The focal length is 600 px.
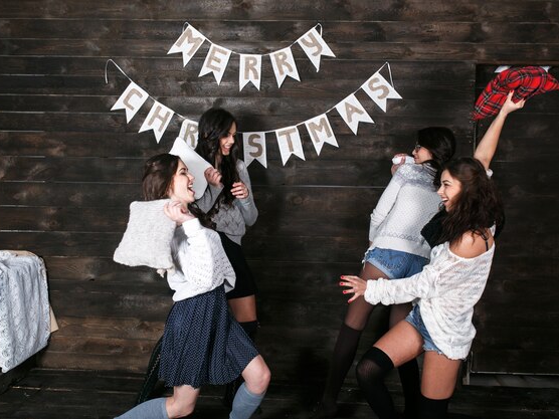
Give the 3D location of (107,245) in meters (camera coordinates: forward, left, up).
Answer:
(3.45, 0.99, -0.21)

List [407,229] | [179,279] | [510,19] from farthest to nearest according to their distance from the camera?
[510,19]
[407,229]
[179,279]

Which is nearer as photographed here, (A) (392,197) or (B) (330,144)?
(A) (392,197)

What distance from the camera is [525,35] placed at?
3.26m

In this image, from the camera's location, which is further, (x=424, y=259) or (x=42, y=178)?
(x=42, y=178)

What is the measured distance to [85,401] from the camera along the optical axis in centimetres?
303

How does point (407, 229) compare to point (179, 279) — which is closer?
point (179, 279)

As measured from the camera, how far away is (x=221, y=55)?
131 inches

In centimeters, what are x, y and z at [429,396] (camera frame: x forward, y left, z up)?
(214, -54, -67)

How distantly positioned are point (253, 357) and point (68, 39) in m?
2.21

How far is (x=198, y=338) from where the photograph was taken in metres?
2.16

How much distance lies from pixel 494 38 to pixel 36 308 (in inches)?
115

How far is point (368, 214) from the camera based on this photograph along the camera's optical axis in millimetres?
3349

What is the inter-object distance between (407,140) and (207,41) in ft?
4.07

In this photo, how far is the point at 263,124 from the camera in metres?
3.35

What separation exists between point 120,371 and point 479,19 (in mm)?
2828

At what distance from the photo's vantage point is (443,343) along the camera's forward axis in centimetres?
212

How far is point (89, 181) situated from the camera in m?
3.45

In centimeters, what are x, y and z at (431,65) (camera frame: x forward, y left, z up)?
(329, -84, 79)

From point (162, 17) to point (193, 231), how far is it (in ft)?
5.77

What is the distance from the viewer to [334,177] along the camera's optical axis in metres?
3.35

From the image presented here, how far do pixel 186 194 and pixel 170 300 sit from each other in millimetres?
1422

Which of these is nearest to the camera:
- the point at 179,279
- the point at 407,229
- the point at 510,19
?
the point at 179,279
